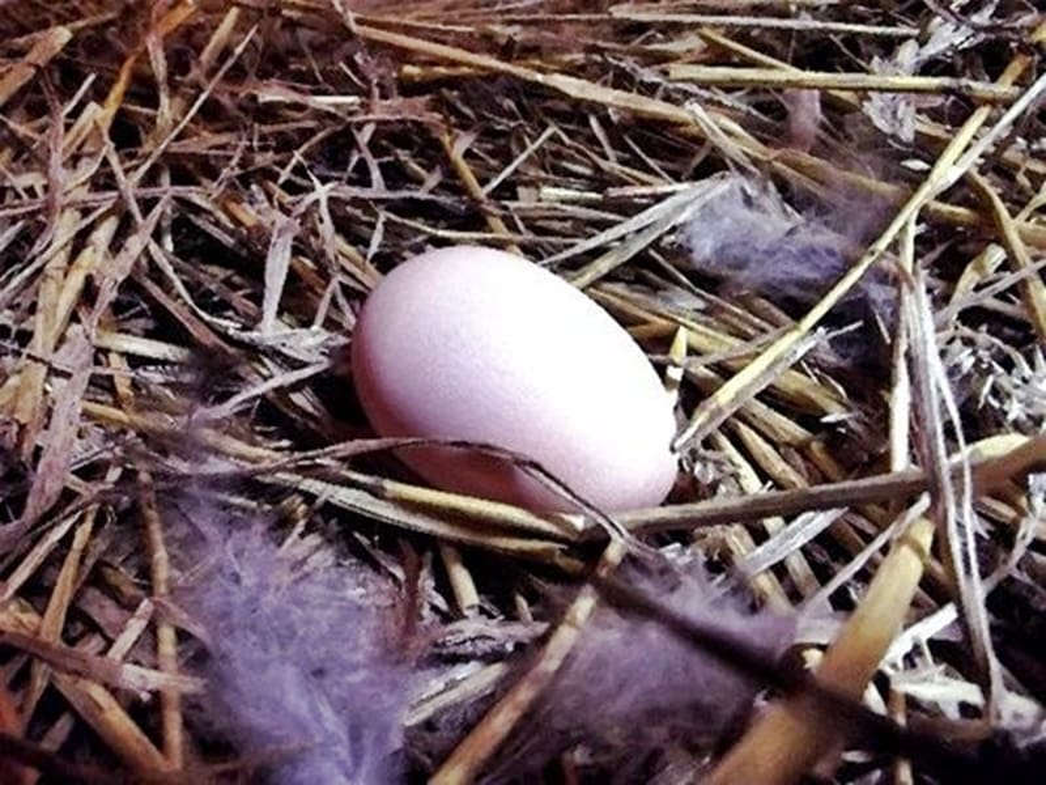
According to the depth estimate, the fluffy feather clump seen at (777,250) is 475 millimetres from the camera.
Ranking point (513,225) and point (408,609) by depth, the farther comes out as point (513,225).
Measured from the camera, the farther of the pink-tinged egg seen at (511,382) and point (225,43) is point (225,43).
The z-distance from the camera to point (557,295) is 435 millimetres.
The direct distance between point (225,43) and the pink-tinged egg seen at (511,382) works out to 123 millimetres.
